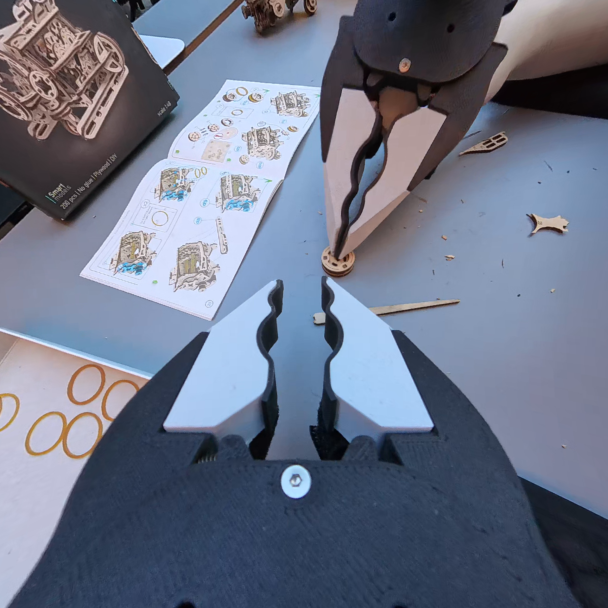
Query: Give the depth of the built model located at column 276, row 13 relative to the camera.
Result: 13.7 in
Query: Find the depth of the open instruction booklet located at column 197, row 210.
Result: 9.5 in
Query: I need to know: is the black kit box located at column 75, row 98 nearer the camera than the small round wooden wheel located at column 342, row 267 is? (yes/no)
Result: no
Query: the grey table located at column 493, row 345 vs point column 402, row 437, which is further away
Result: the grey table located at column 493, row 345
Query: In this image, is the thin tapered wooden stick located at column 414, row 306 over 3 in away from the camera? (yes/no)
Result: yes
